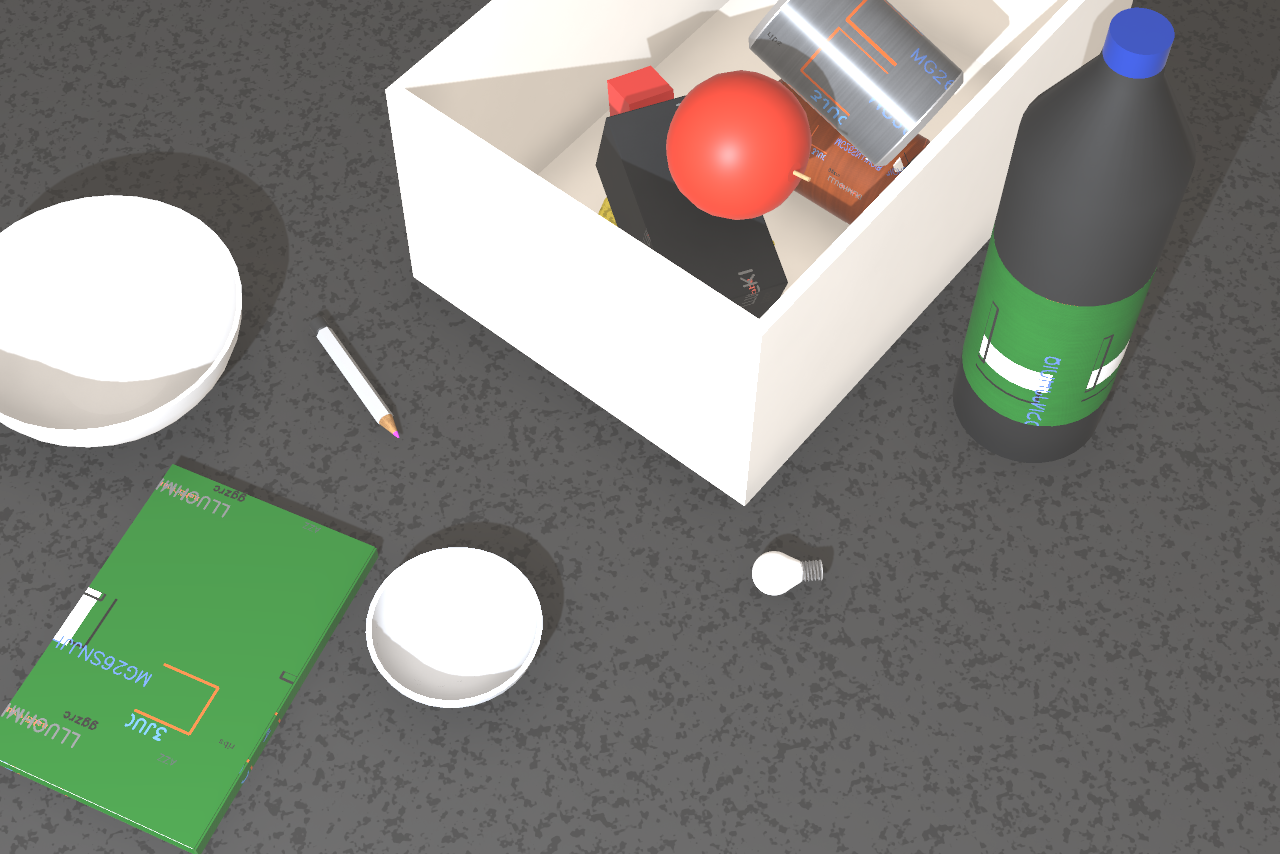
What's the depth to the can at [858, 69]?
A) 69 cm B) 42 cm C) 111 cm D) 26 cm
C
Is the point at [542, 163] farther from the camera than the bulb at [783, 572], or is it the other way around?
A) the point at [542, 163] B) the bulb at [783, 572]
A
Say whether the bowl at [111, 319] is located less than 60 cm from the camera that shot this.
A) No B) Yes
A
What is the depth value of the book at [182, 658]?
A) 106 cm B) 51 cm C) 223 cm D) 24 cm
A
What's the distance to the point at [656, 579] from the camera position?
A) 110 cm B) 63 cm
A
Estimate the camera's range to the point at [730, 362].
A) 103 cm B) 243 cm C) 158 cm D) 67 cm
A
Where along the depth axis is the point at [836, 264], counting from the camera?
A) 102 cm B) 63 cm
A
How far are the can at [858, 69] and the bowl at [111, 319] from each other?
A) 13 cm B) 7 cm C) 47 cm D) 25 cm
C
